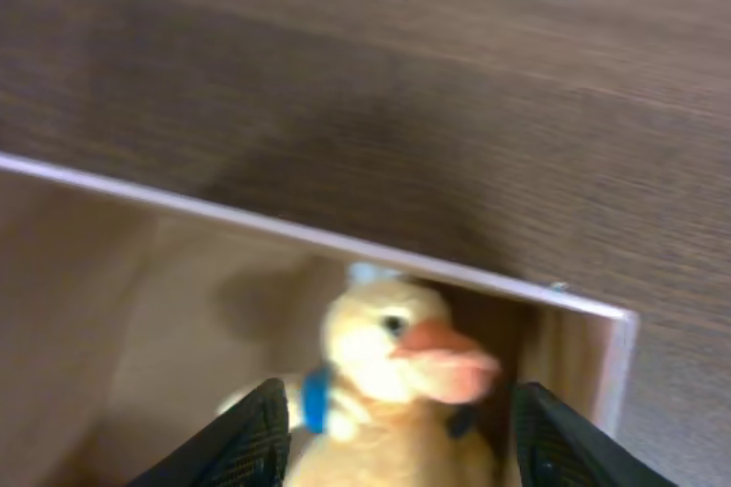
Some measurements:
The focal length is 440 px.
**State the lateral offset of the duck at (383, 365) with respect to the gripper tips.**
left by 0.7 cm

**how much further does the gripper need to advance to be level with the duck at (383, 365)
A. 2.6 cm
B. 4.6 cm**
B

